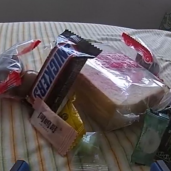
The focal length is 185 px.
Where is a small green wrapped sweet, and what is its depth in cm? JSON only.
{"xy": [89, 150], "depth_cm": 13.7}
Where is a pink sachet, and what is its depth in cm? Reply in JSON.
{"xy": [53, 129], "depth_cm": 13.5}
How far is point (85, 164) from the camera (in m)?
0.131
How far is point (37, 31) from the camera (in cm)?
26.9
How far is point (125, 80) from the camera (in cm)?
15.1
